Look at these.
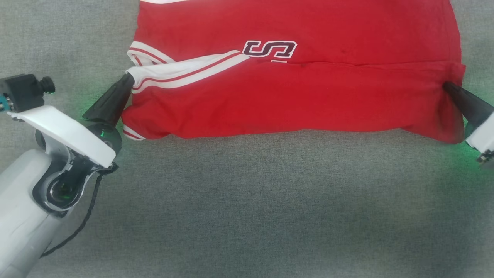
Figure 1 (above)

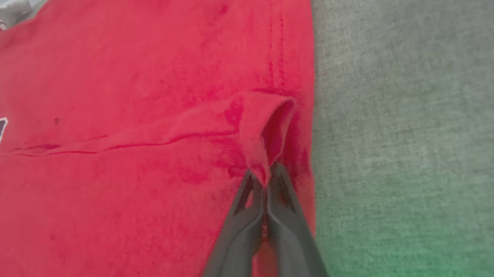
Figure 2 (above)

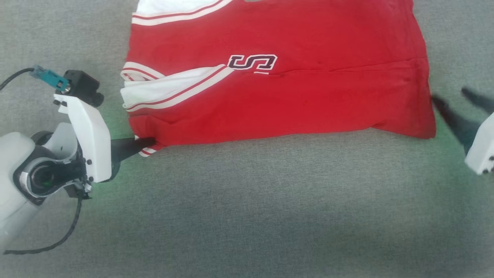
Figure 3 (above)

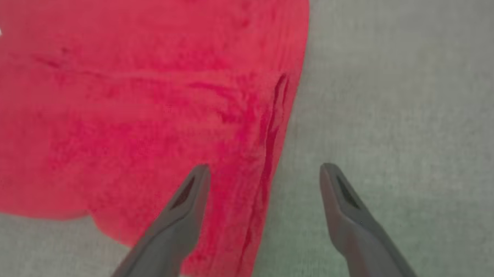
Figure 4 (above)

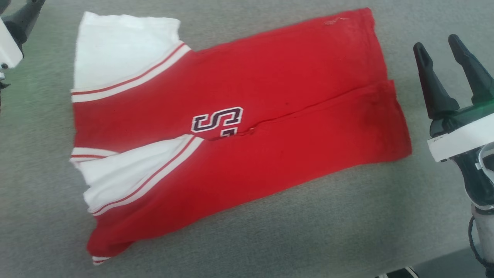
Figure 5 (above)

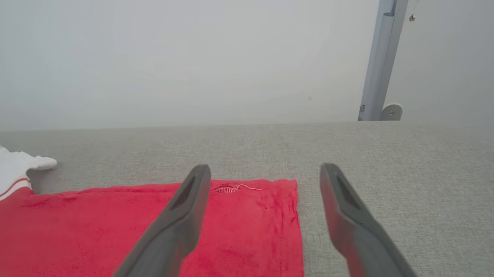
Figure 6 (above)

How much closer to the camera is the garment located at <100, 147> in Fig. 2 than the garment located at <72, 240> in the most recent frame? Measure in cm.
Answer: 10.2 cm
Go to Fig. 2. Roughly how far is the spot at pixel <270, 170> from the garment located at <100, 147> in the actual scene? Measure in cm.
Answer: 10.7 cm
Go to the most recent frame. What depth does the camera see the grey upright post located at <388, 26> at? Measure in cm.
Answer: 48.7 cm
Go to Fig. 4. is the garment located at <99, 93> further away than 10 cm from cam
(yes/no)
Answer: yes
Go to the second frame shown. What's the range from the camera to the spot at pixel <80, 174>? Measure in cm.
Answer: 15.4 cm
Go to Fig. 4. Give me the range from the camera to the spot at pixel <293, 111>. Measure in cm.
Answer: 17.2 cm
